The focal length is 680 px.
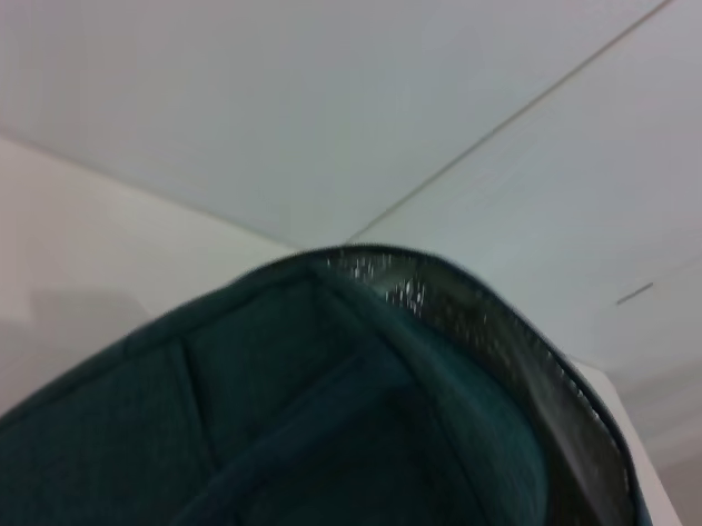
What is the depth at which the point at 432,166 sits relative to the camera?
0.48 metres

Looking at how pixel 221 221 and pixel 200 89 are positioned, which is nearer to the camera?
pixel 200 89

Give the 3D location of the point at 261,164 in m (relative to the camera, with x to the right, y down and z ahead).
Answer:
(-0.058, -0.065, 0.441)

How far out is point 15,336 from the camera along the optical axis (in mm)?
315

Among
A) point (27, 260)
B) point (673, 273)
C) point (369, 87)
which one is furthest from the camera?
point (673, 273)

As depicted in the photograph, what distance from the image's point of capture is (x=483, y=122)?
1.485ft

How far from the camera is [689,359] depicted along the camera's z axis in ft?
3.14

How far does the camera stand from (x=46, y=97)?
36.4 cm

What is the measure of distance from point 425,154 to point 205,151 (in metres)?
0.15

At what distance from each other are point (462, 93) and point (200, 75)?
0.16 meters

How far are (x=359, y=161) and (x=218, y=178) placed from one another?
9.5 centimetres

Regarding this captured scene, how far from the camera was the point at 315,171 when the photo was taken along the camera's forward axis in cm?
45.8

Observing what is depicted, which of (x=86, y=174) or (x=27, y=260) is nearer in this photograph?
(x=27, y=260)

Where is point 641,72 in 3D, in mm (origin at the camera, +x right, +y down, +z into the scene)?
(187, -123, 445)

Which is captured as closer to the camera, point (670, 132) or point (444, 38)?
point (444, 38)

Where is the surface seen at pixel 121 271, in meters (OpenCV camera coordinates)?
(-0.131, 0.005, 0.388)

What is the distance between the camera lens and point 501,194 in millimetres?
527

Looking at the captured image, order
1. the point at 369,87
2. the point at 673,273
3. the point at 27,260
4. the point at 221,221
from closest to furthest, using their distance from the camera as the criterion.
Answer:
1. the point at 27,260
2. the point at 369,87
3. the point at 221,221
4. the point at 673,273

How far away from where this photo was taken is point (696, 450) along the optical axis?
1.45 m

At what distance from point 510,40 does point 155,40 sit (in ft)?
0.65

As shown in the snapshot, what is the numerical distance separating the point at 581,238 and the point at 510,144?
17.7 cm

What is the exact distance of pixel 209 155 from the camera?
0.42 m

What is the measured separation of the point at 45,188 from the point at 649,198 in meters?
0.47
